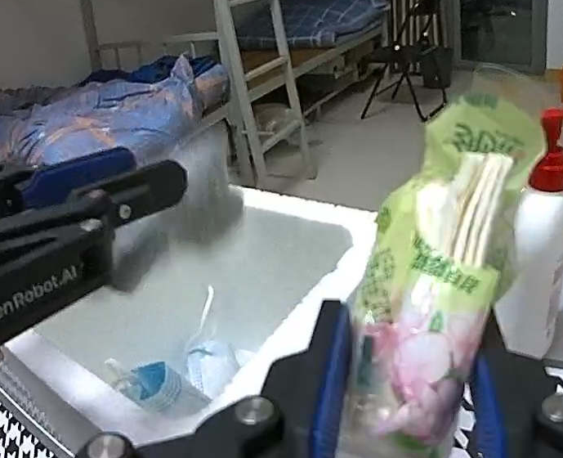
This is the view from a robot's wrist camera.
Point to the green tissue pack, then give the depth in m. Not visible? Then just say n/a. (x=445, y=249), 0.10 m
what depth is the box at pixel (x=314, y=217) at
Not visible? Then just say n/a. Approximately 0.28 m
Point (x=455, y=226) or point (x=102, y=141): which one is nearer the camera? Point (x=455, y=226)
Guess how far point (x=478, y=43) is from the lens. Approximately 3.57 m
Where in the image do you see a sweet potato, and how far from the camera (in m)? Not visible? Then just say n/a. n/a
